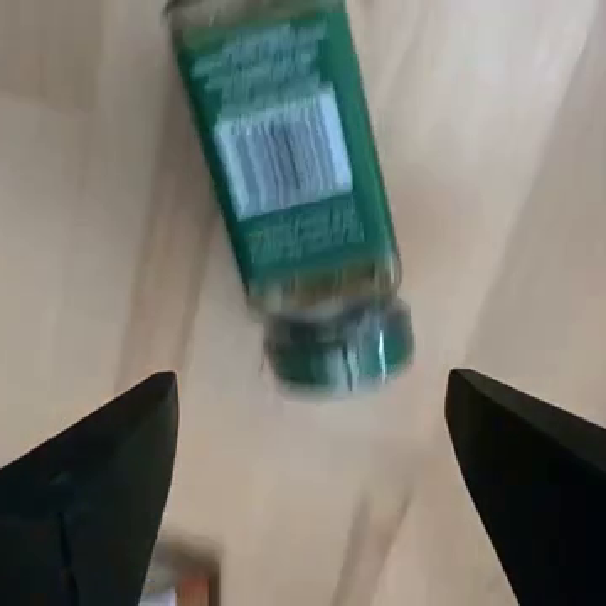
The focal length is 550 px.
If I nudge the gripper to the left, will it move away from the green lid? Yes
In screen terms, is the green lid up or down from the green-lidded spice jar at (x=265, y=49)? Down
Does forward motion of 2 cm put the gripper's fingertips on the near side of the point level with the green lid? Yes
